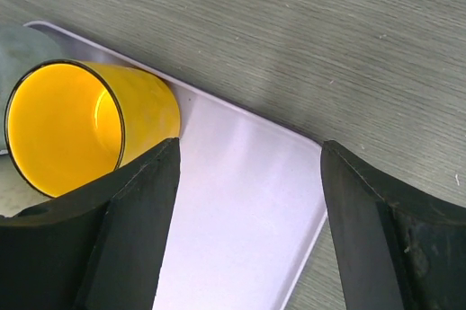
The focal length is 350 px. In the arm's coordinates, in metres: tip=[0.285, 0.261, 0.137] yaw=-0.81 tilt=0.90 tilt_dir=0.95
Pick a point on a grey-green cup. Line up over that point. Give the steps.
Grey-green cup: at (5, 51)
Spot straight below the gripper: (288, 129)
Gap right in the image ≈ -0.177 m
Gap up in the image ≈ 0.053 m
Image right, in the arm's axes = (cos(yaw), sin(yaw)) = (cos(-0.81), sin(-0.81)) = (0.689, -0.724)
Image up, in the arm's axes = (-sin(yaw), cos(yaw)) = (0.724, 0.689)
Move = gap right · image right + gap up · image up = -0.177 · (0.689, -0.724) + 0.053 · (0.724, 0.689) = (-0.084, 0.165) m
New position = tip + move = (0.285, 0.261) + (-0.084, 0.165) = (0.201, 0.426) m
Length of the move = √((-0.084)² + 0.165²) = 0.185 m
Lined up already (within 0.02 m)? 0.185 ≥ 0.02, so no
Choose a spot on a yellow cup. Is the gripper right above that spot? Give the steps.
Yellow cup: at (82, 119)
Spot straight below the gripper: (288, 129)
Gap right in the image ≈ -0.154 m
Gap up in the image ≈ 0.007 m
Image right, in the arm's axes = (cos(yaw), sin(yaw)) = (cos(-0.81), sin(-0.81)) = (0.689, -0.724)
Image up, in the arm's axes = (-sin(yaw), cos(yaw)) = (0.724, 0.689)
Move = gap right · image right + gap up · image up = -0.154 · (0.689, -0.724) + 0.007 · (0.724, 0.689) = (-0.101, 0.116) m
New position = tip + move = (0.285, 0.261) + (-0.101, 0.116) = (0.184, 0.377) m
Length of the move = √((-0.101)² + 0.116²) = 0.154 m
Lined up (within 0.02 m)? 0.154 ≥ 0.02, so no
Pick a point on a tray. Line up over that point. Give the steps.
Tray: at (250, 215)
Spot straight below the gripper: (288, 129)
Gap right in the image ≈ -0.031 m
Gap up in the image ≈ -0.069 m
Image right, in the arm's axes = (cos(yaw), sin(yaw)) = (cos(-0.81), sin(-0.81)) = (0.689, -0.724)
Image up, in the arm's axes = (-sin(yaw), cos(yaw)) = (0.724, 0.689)
Move = gap right · image right + gap up · image up = -0.031 · (0.689, -0.724) + (-0.069) · (0.724, 0.689) = (-0.071, -0.025) m
New position = tip + move = (0.285, 0.261) + (-0.071, -0.025) = (0.214, 0.236) m
Length of the move = √((-0.071)² + (-0.025)²) = 0.075 m
Lined up already (within 0.02 m)? 0.075 ≥ 0.02, so no
